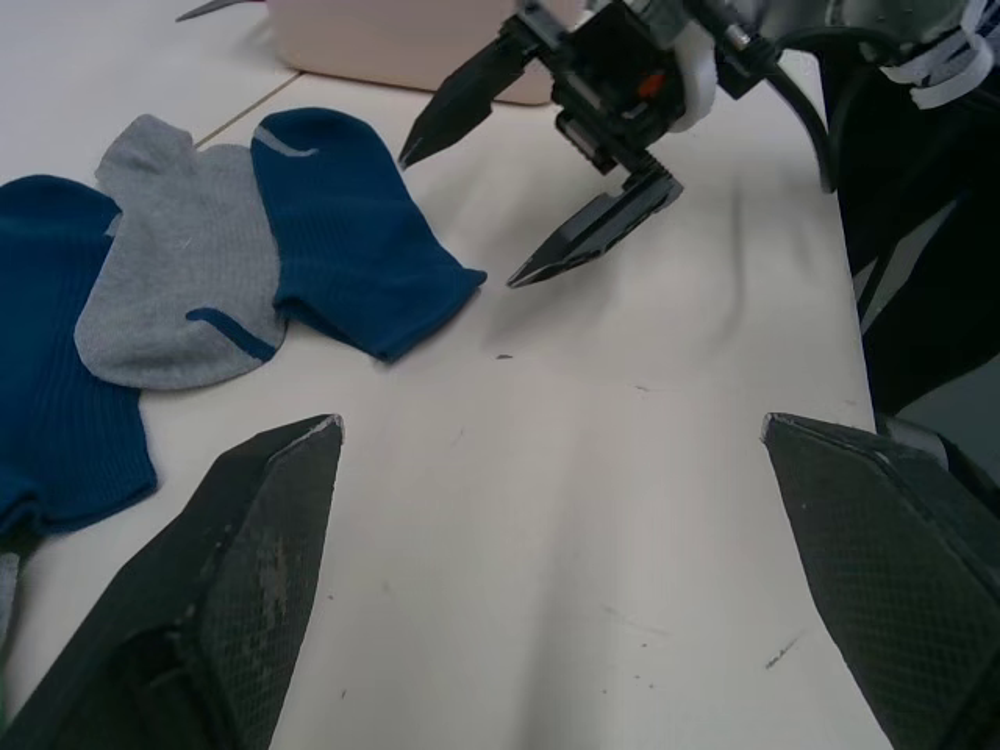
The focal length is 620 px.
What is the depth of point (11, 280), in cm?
26.5
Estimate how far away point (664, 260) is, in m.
0.327
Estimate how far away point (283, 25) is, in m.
0.420
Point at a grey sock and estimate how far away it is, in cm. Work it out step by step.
Pixel: (180, 282)
Edges: (109, 247), (278, 270)
Size in the image = sqrt((278 - 109)**2 + (270 - 247)**2) = 171 px
True size ~ 7.2 cm
Distance from the camera = focal length * true size / size in the image = 620 * 7.2 / 171 = 26.1 cm
